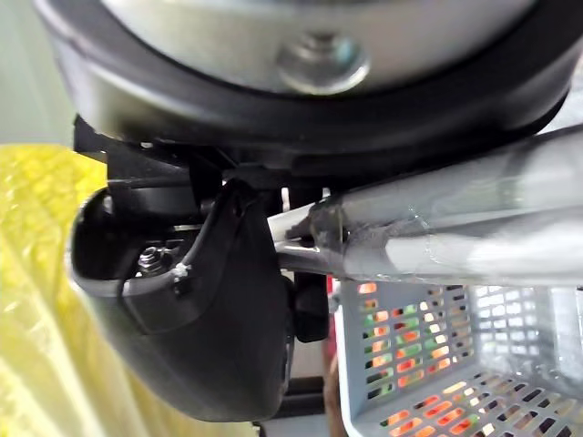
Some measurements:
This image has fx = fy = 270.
> Depth estimate for the spot at <208, 411>, please. I need it in millimeters.
About 74 mm.
> Which one is deeper in the image, the spot at <117, 76> or the spot at <258, 299>?
The spot at <258, 299>.
> For this image, determine the depth of the spot at <440, 280>. I need it in millimeters.
About 65 mm.
> Please report the distance between the lens and the spot at <546, 213>. I need it in millimeters.
About 47 mm.
> Depth reading at the spot at <109, 160> (millimeters)?
About 59 mm.
